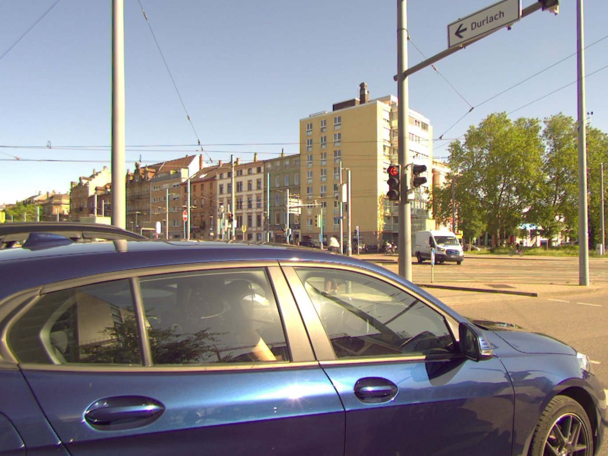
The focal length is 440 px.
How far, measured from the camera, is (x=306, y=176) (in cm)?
7786

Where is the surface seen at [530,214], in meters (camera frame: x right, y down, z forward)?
(32.86, -1.88, 65.06)

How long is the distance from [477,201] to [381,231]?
19.1 m

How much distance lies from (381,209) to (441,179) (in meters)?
10.9

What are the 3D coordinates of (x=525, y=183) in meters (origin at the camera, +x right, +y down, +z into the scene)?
(30.94, -5.88, 62.89)

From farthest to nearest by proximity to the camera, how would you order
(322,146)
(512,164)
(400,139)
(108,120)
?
(322,146)
(512,164)
(400,139)
(108,120)

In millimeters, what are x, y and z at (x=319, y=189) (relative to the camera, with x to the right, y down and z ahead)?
(2656, -6350, 75623)

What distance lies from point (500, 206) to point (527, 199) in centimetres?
365

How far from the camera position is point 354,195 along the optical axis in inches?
2788

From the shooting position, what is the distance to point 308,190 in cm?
7707

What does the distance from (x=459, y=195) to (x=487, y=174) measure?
4.90 meters

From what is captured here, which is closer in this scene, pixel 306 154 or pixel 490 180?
pixel 490 180

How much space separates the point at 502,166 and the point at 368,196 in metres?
19.0

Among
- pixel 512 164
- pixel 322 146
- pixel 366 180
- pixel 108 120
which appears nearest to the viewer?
pixel 108 120

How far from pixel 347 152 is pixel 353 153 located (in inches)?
47.2

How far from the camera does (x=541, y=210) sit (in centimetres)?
5656

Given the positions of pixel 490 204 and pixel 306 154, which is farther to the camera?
pixel 306 154

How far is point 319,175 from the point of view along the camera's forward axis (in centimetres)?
7602

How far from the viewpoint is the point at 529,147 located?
5884cm

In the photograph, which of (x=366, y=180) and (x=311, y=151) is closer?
(x=366, y=180)

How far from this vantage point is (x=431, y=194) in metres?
70.2

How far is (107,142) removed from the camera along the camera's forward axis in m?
8.33

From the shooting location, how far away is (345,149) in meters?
72.1
